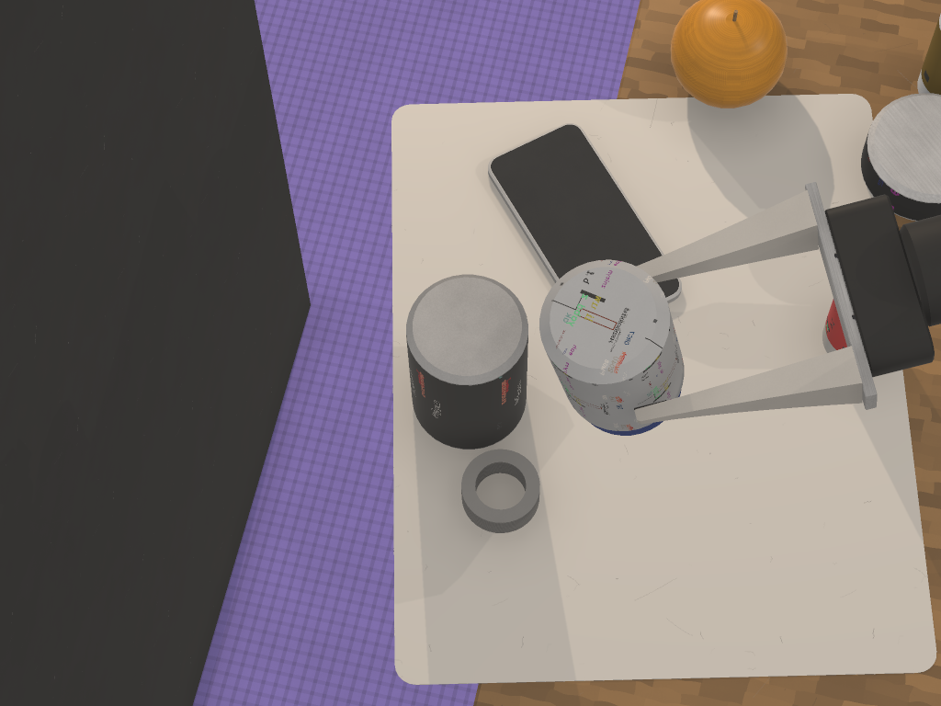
What's the z-distance of the phone located at (572, 205) from the camera?

1.39 m

What's the z-distance of the can located at (468, 360) from the camera?

1.23 m

What's the z-distance of point (369, 438) from the camera?

2.20 m

